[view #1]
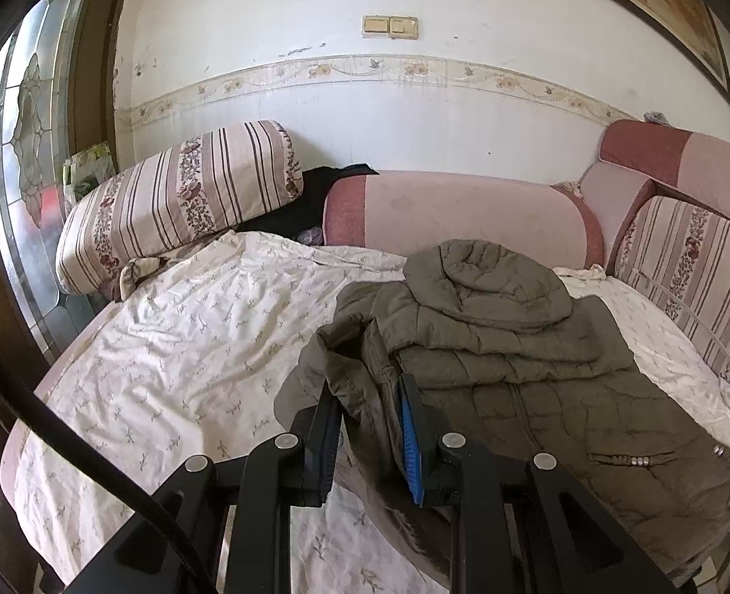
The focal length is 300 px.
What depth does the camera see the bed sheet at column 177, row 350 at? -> 16.7 inches.
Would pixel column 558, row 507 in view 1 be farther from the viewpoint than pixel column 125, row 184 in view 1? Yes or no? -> No.
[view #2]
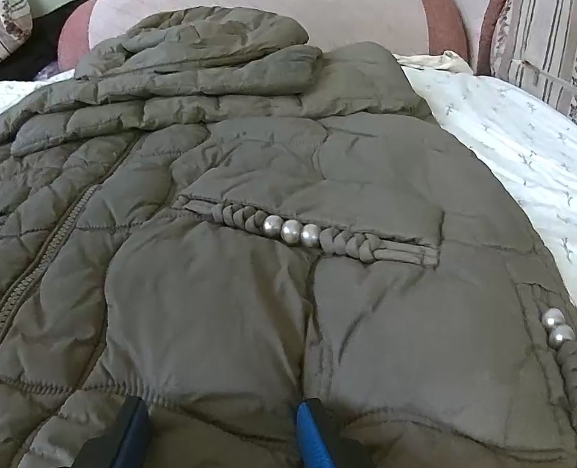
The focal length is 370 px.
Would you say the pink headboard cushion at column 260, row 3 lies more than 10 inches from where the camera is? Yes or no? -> Yes.
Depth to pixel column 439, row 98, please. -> 17.8 inches.
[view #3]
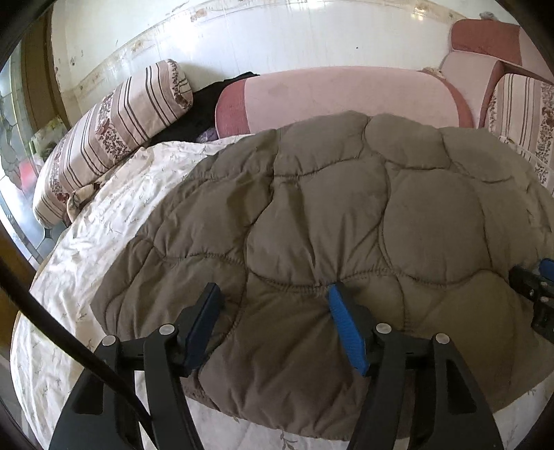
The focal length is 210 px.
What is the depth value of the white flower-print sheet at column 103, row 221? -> 15.3 inches.
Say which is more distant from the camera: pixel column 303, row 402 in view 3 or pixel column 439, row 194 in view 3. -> Pixel column 439, row 194 in view 3.
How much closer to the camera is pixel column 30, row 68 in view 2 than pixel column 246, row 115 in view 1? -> 7.4 inches.
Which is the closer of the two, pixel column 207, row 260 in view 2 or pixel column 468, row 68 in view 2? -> Pixel column 207, row 260 in view 2.
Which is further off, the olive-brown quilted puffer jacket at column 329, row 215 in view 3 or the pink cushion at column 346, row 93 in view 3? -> The pink cushion.
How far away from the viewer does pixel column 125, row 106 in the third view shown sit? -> 16.1 inches.
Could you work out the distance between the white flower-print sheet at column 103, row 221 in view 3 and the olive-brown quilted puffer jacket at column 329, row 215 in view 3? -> 20.2 inches.
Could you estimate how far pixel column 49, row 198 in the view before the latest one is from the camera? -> 8.3 inches.
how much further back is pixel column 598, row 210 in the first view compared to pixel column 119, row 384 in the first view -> 15.7 inches.
